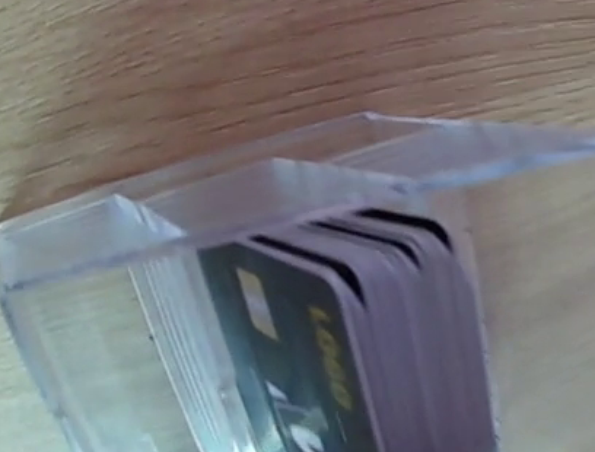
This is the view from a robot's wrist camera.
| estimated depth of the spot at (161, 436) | 14.9 centimetres |
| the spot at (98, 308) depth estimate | 13.9 centimetres |
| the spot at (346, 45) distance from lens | 13.3 centimetres |
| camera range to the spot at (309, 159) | 13.8 centimetres |
